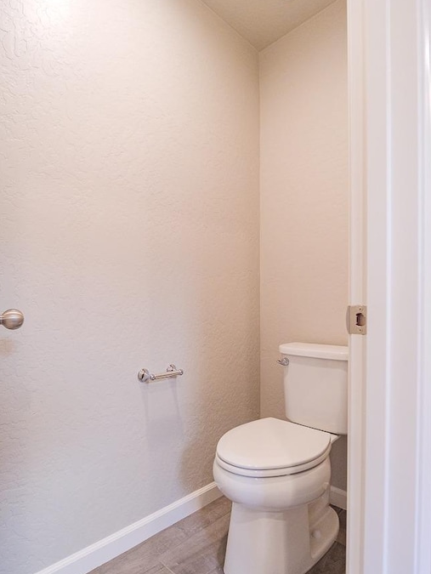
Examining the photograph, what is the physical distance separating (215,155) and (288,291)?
827 millimetres

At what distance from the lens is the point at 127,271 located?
128cm

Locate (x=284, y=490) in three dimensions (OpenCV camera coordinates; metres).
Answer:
(0.23, 0.68, 1.00)

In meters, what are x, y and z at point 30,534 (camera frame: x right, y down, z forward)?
(-0.62, 0.83, 0.94)

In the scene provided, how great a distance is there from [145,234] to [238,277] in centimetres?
63

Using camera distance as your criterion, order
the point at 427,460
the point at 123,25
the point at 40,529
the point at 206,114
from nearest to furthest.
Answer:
the point at 427,460 < the point at 40,529 < the point at 123,25 < the point at 206,114

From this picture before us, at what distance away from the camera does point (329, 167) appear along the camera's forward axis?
1708mm

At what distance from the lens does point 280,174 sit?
6.23 ft

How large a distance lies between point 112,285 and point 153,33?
111 cm

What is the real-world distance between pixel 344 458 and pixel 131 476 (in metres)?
1.05

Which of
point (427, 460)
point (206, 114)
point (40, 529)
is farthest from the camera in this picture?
point (206, 114)

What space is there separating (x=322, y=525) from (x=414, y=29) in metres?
1.64

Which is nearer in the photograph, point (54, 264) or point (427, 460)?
point (427, 460)

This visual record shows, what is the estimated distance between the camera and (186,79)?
5.18 feet

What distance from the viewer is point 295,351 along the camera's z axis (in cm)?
149

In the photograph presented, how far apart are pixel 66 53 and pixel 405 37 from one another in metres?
1.08

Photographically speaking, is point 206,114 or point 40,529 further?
point 206,114

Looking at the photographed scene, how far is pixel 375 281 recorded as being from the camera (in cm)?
63

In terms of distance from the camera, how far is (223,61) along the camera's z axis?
5.84 feet

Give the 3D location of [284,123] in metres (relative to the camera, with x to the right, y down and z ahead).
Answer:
(0.38, -0.91, 1.89)

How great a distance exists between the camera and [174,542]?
123 centimetres

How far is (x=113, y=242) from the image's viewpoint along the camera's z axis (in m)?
1.24

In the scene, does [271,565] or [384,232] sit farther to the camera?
[271,565]
